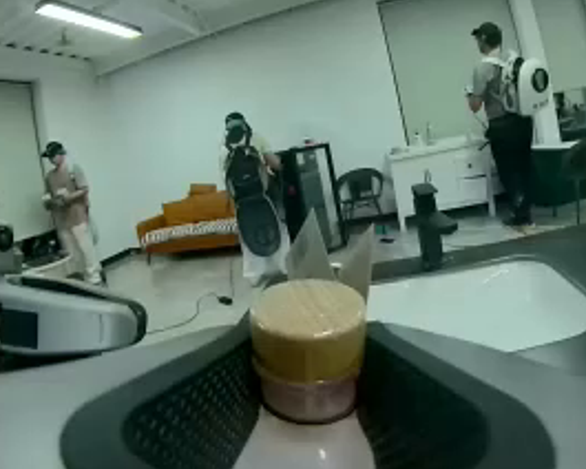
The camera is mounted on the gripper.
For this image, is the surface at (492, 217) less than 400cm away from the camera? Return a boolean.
True
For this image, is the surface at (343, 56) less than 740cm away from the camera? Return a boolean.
True
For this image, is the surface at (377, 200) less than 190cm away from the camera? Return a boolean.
False
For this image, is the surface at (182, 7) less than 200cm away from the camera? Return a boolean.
False
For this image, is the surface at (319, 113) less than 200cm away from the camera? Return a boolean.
False
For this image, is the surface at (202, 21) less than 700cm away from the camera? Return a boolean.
True
